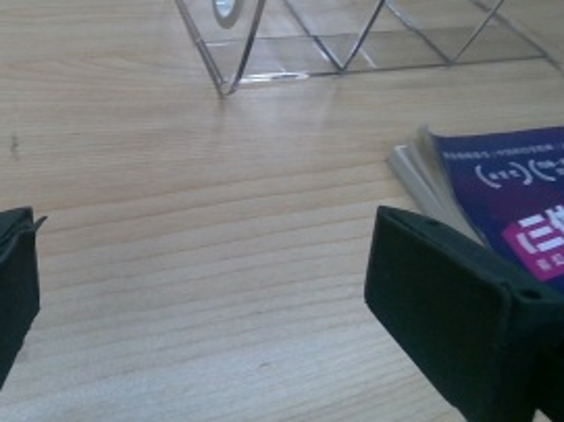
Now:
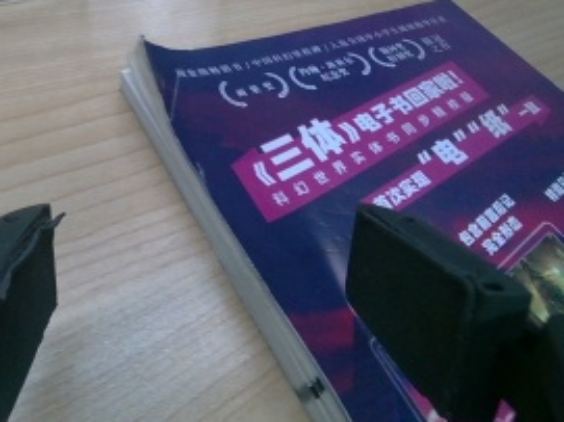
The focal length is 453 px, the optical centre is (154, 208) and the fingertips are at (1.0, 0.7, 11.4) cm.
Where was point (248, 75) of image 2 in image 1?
[496, 163]
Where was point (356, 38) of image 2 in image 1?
out of view
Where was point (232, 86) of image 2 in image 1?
[485, 169]
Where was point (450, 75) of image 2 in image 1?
out of view
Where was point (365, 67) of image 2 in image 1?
out of view
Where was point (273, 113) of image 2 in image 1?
[522, 196]
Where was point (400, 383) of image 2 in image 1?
out of view
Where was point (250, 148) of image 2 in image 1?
[511, 222]
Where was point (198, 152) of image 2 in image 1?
[474, 219]
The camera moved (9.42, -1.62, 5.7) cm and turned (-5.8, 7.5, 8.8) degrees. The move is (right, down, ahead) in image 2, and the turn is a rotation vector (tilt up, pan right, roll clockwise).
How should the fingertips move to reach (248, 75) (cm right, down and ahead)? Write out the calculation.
Same point in image 1: (496, 163)
Lens distortion: small
Without the rotation = (496, 163) rotated by (5.8, -7.5, -8.8) degrees = (403, 77)
Shift in x = 403 - 248 = 155 px
Pixels from centre = 403 - 154 = 249 px
Depth = (focal length · move right - pixels from centre · move ahead) / shift = (453 · 9.42 - 249 · 5.7) / 155 = (4267.26 - 1419.3) / 155 = 2847.96 / 155 = 18.4 cm
Right of the camera = (x - centre x) · depth / focal length = (248 - 154) · 18.4 / 453 = 3.8 cm
Down from the camera = (y - centre y) · depth / focal length = (75 - 208) · 18.4 / 453 = -5.4 cm
Offset = (right, down, depth) - fingertips = (3.8, -5.4, 18.4) - (1.0, 0.7, 11.4) = (2.8, -6.1, 7.0) cm
If I closed now, would that point be between the fingertips? no
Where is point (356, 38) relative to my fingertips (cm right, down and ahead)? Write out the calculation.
Same point in image 1: out of view, so can't triangulate
Estimated depth ≈ 20.2 cm
Right of the camera = (x - centre x) · depth / focal length = (356 - 154) · 20.2 / 453 = 9.0 cm
Down from the camera = (y - centre y) · depth / focal length = (38 - 208) · 20.2 / 453 = -7.6 cm
Offset = (right, down, depth) - fingertips = (9.0, -7.6, 20.2) - (1.0, 0.7, 11.4) = (8.0, -8.3, 8.8) cm
If I closed now, would that point be between the fingertips? no
